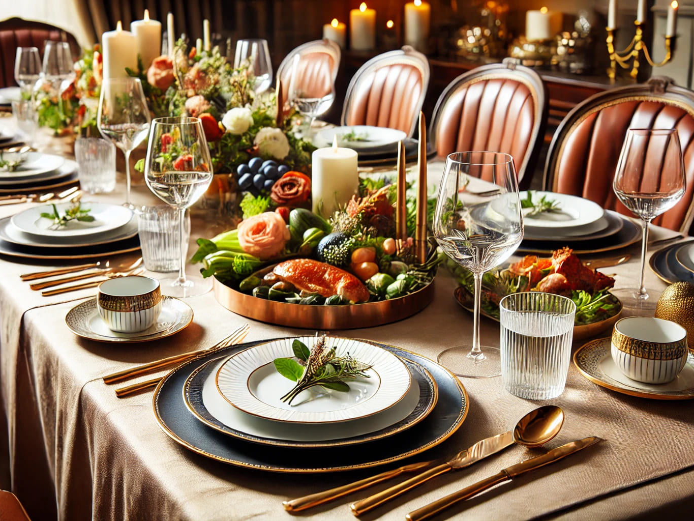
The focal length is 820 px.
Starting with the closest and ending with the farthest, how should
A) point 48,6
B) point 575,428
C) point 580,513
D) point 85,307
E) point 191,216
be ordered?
point 580,513 → point 575,428 → point 85,307 → point 191,216 → point 48,6

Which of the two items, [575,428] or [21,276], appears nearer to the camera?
[575,428]

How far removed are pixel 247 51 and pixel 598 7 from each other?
2481 millimetres

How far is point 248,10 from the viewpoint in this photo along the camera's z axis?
5003 millimetres

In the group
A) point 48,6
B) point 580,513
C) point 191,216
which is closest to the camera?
point 580,513

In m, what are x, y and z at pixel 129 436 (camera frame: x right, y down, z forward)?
(-0.23, 0.19, 0.86)

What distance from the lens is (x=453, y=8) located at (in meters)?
5.05

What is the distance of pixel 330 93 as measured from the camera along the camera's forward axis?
220cm

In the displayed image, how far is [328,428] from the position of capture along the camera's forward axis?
0.83m

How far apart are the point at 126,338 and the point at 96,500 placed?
0.71ft

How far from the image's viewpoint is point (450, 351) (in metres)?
1.08

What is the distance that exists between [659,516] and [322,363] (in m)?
0.37

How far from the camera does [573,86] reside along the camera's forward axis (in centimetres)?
376

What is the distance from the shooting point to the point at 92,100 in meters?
2.20

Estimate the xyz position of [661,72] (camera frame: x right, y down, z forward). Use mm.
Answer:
(1396, -835, 3716)

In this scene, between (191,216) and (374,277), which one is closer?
(374,277)

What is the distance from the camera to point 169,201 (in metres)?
1.29

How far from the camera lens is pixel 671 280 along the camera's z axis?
1.30 meters

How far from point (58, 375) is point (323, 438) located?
1.43 feet

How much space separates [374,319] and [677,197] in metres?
0.50

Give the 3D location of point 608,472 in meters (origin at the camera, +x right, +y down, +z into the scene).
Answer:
(0.25, 0.20, 0.80)

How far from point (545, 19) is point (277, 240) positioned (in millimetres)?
3303
